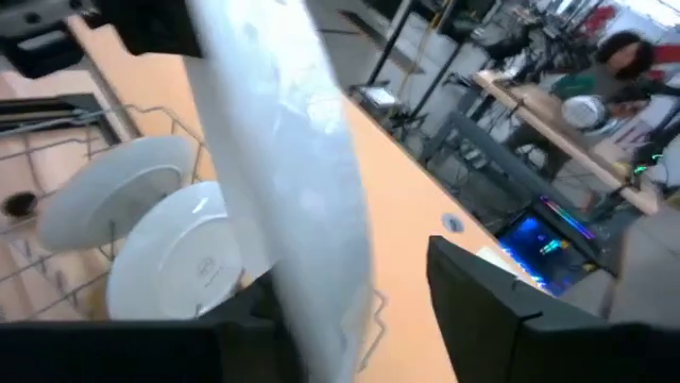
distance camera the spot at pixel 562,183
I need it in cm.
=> 231.3 centimeters
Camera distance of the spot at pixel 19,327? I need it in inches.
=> 1.4 inches
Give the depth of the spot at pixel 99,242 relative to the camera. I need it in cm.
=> 42.9 centimeters
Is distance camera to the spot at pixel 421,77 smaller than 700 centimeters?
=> yes
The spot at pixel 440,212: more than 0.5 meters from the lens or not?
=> yes
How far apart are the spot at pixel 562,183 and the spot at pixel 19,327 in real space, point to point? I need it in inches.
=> 107.2 inches
